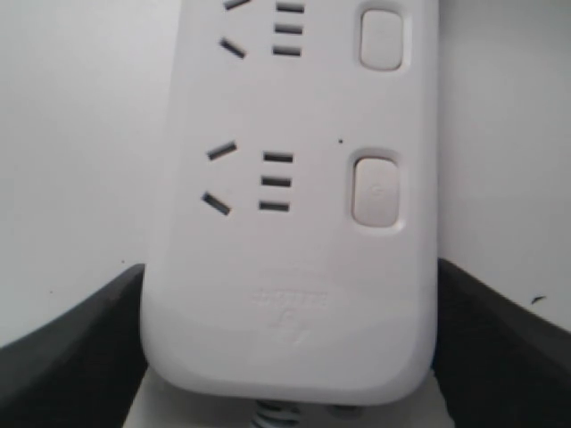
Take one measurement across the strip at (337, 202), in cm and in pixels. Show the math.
Physical size ≈ 6.6 cm
Opposite edges: (173, 201), (436, 203)
Apparent size = √((436 − 173)² + (203 − 201)²) = 263 px
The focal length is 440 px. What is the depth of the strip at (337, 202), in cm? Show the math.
Distance = focal length × physical size / apparent size = 440 × 6.6 / 263 = 11.0 cm
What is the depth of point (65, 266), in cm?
13.4
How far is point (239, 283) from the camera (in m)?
0.102
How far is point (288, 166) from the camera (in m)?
0.109
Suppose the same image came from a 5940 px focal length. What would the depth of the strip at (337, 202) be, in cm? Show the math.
Distance = focal length × physical size / apparent size = 5940 × 6.6 / 263 = 149.1 cm
